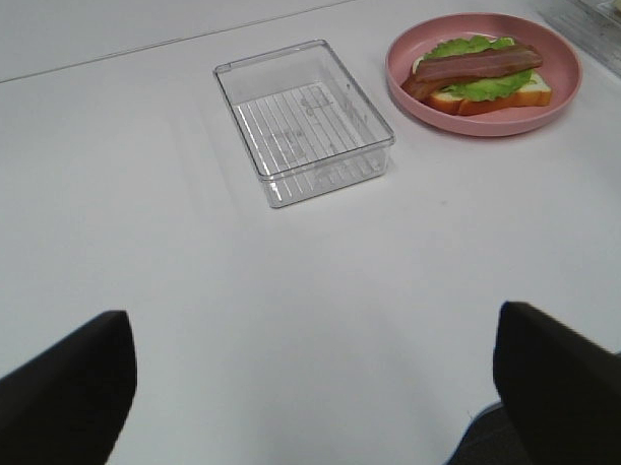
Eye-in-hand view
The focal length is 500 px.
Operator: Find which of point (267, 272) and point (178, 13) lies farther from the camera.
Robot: Point (178, 13)
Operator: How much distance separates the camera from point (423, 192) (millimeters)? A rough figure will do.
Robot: 478 mm
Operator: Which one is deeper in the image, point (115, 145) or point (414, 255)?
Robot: Point (115, 145)
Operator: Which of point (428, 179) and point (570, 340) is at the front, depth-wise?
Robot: Point (570, 340)
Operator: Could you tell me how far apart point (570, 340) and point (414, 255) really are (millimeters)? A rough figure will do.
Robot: 337 mm
